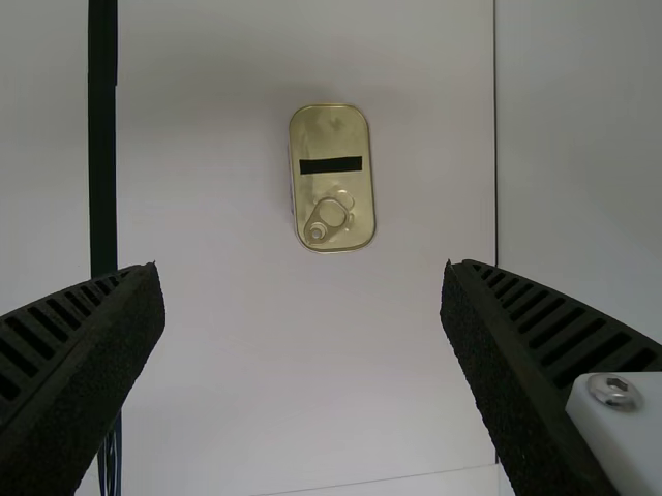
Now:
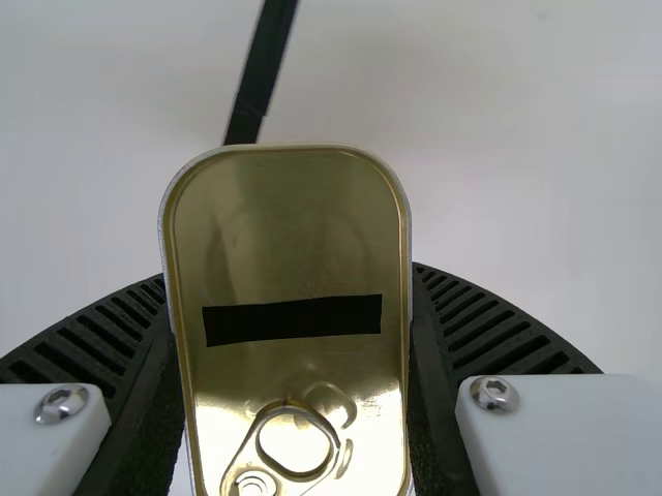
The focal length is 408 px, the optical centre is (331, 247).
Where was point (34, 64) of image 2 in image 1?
out of view
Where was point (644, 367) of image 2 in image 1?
[447, 197]
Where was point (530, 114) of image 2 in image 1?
[314, 41]
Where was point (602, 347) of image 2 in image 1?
[415, 191]
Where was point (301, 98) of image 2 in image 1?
[145, 65]
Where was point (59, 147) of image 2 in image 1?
out of view
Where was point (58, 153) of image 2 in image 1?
out of view
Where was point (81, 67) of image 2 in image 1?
out of view
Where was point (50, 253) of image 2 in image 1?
out of view
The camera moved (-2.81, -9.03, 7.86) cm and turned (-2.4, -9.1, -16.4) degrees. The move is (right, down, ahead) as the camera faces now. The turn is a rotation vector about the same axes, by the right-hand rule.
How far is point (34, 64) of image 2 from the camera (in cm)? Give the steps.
Same point in image 1: out of view, so can't triangulate
Estimated depth ~ 22.6 cm
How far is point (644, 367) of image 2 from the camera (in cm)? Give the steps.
Same point in image 1: (447, 197)
Lens distortion: small
With the camera's turn undone = (447, 197) rotated by (2.4, 9.1, 16.4) degrees = (534, 223)
Shift in y = 223 - 367 = -144 px
Pixels from centre = 223 - 247 = -24 px
Depth = (focal length * move down - pixels from centre * move ahead) / shift = (408 * (-9.03) - (-24) * 7.86) / (-144) = (-3684.24 - (-188.64)) / (-144) = -3495.6 / (-144) = 24.3 cm
